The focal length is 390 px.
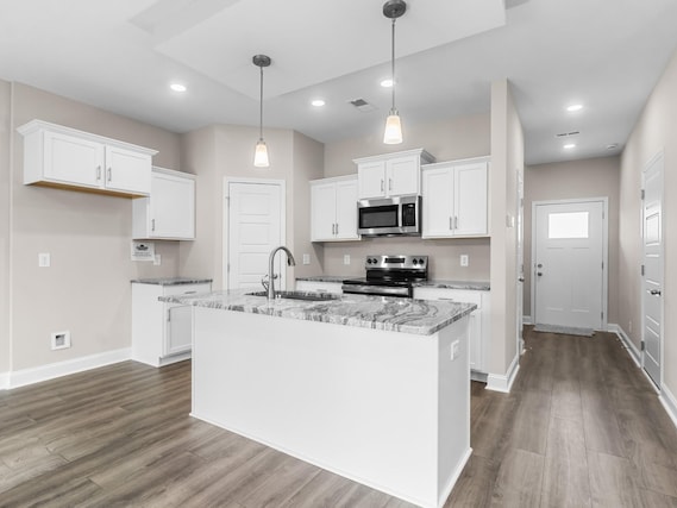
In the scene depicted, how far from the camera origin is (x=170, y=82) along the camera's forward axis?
3433 millimetres

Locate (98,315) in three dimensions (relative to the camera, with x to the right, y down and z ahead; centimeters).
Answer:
(-252, 65, 393)

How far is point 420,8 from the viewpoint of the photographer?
215 cm

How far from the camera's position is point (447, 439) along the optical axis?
1.98m

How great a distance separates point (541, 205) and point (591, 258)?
111cm

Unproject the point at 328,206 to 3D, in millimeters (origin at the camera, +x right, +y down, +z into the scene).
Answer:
(-128, -611, 4936)

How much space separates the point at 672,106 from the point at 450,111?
71.8 inches

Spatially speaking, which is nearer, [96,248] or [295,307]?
[295,307]

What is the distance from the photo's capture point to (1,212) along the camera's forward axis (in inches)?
128

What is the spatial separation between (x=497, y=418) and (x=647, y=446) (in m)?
0.86

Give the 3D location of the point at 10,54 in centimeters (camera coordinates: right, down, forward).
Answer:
(-255, -155, 288)

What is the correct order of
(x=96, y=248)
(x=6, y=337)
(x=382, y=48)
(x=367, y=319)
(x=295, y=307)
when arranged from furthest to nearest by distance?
(x=96, y=248)
(x=6, y=337)
(x=382, y=48)
(x=295, y=307)
(x=367, y=319)

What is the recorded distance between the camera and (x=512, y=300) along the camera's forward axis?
3.85m

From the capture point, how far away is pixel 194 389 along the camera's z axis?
276 cm

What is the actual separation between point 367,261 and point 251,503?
330 cm

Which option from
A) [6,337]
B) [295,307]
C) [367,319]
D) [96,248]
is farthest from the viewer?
[96,248]

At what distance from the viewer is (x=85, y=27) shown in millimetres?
2577

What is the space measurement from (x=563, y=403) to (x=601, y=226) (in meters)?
3.98

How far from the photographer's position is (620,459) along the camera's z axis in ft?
7.65

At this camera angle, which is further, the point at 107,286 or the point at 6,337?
the point at 107,286

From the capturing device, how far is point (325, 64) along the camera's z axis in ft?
9.11

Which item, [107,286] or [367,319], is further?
[107,286]

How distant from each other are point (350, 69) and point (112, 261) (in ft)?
10.4
